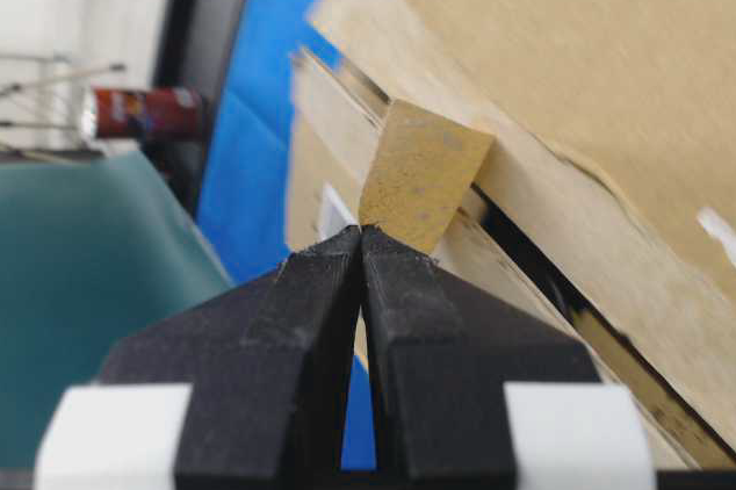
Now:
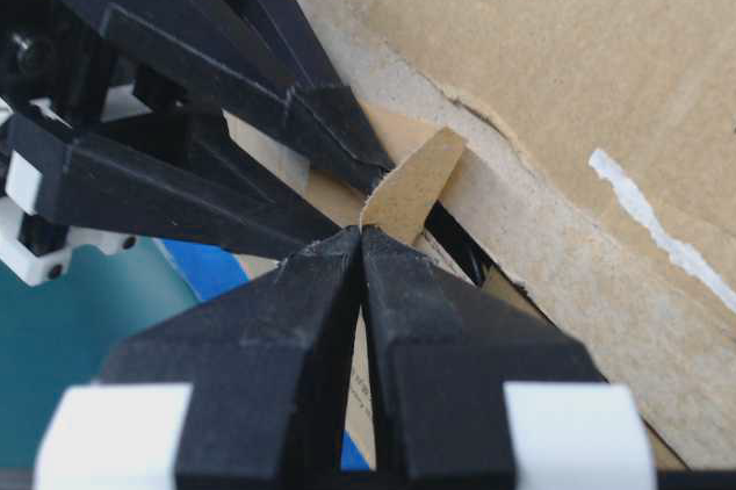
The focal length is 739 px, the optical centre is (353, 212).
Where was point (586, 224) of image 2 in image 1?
[695, 279]
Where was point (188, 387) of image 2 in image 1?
on the gripper
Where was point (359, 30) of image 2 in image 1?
[460, 81]
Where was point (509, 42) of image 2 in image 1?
[617, 102]
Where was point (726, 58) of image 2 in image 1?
out of view
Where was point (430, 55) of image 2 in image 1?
[534, 109]
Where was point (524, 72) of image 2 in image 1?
[632, 131]
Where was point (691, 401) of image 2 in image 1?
out of view
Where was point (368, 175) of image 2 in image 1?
moved
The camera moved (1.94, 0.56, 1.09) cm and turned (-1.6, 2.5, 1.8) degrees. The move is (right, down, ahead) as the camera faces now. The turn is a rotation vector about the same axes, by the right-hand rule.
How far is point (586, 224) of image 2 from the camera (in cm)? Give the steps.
In image 1: (695, 279)
Lens distortion: small
Corrected for the turn = (695, 279) rotated by (1.6, -2.5, -1.8) degrees = (658, 247)
Disparity in x = 658 − 586 = 72 px
Pixels from centre = 658 − 353 = 305 px
Depth = (focal length × move right − pixels from centre × move ahead) ÷ disparity = (739 × 1.94 − 305 × 1.09) ÷ 72 = (1433.66 − 332.45) ÷ 72 = 1101.21 ÷ 72 = 15.3 cm
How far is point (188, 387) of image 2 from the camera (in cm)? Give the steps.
In image 1: it moves with the camera, so can't triangulate
Estimated depth ≈ 6.8 cm
